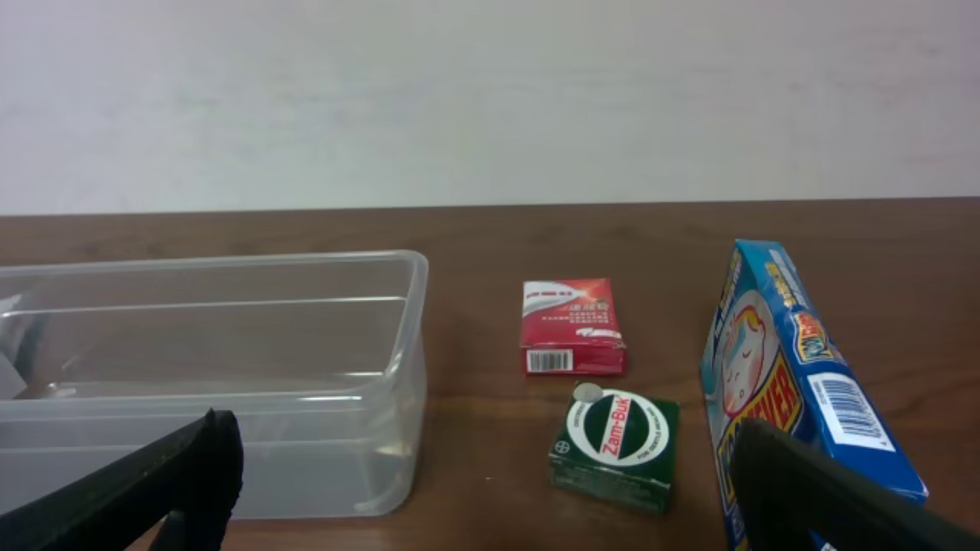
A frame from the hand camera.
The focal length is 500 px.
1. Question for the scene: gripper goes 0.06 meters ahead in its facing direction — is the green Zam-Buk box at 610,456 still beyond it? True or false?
true
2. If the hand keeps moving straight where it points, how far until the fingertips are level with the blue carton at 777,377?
0.110 meters
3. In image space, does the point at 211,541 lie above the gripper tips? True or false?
false
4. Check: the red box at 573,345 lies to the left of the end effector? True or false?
false
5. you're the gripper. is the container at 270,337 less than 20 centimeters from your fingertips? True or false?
false
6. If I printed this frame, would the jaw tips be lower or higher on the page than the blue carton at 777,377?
lower
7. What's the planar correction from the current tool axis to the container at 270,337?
0.155 meters left, 0.117 meters down
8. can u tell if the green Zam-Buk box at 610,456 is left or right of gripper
right
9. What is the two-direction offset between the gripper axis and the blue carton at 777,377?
0.129 meters right, 0.062 meters down
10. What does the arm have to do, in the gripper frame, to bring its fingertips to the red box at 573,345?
0.057 meters right, 0.109 meters down, 0.209 meters forward
